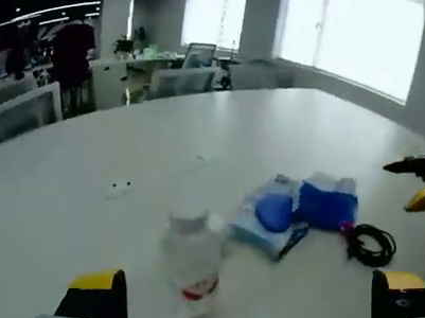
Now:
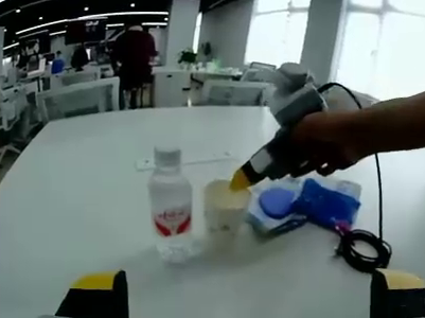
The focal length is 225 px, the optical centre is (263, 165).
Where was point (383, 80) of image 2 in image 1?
[329, 51]
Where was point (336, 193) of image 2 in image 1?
[335, 193]
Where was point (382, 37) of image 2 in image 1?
[327, 10]
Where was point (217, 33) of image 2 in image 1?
[151, 17]
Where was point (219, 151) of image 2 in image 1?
[190, 157]
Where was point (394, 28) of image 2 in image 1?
[342, 1]
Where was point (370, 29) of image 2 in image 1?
[315, 2]
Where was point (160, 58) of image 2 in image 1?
[94, 51]
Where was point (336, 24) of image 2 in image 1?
[278, 0]
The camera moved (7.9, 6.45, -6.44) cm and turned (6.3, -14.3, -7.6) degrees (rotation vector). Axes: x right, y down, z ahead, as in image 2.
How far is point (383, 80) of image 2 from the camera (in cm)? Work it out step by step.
Same point in image 1: (329, 51)
Lens distortion: too large to triangulate
Depth ≈ 213.6 cm
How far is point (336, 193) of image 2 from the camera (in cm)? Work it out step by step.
Same point in image 1: (335, 193)
Lens distortion: small
With the camera's turn undone = (335, 193) rotated by (-6.3, 14.3, 7.6) degrees = (399, 239)
Disparity in x = 399 − 336 = 63 px
Pixels from centre = 399 − 263 = 136 px
Depth = (focal length × move right − pixels from centre × move ahead) ÷ disparity = (225 × 7.9 − 136 × (-6.44)) ÷ 63 = (1777.5 − (-875.84)) ÷ 63 = 2653.34 ÷ 63 = 42.1 cm
